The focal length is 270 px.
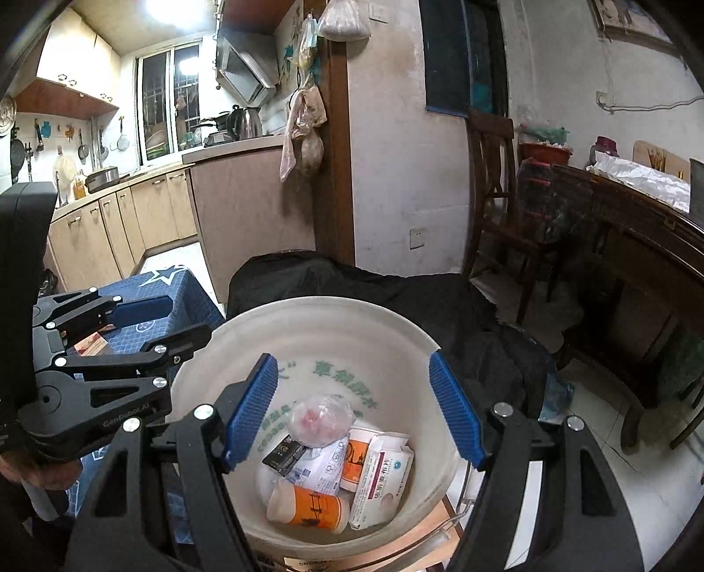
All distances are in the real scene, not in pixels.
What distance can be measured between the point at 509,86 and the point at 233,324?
191.9cm

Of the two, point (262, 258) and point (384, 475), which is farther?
point (262, 258)

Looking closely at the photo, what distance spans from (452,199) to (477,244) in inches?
10.42

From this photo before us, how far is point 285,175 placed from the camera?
35.19 inches

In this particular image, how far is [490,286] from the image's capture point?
136.0cm

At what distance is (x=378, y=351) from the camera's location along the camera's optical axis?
0.293m

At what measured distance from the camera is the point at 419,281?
1.086 m

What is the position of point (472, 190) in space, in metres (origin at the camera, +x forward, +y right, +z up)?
(1.191, 0.589, 0.496)

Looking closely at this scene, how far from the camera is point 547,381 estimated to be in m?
0.654

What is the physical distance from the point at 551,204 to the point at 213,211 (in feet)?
5.393

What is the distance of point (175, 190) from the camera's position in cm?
193.5

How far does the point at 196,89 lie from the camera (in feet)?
6.270

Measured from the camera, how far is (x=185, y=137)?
215.7 centimetres

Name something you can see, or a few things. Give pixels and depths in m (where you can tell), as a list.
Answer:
- cream plastic bucket (335, 310): 0.292 m
- dark wooden table (638, 247)
- wooden chair (493, 185): 1.158 m
- wooden stool (405, 541)
- orange paper cup (308, 508): 0.213 m
- crumpled clear plastic bag (321, 418)

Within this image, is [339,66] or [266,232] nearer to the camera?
[339,66]

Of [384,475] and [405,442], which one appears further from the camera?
[405,442]

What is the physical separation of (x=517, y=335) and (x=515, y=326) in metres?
0.327

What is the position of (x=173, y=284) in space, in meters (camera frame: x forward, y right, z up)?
(0.460, -0.370, 0.012)
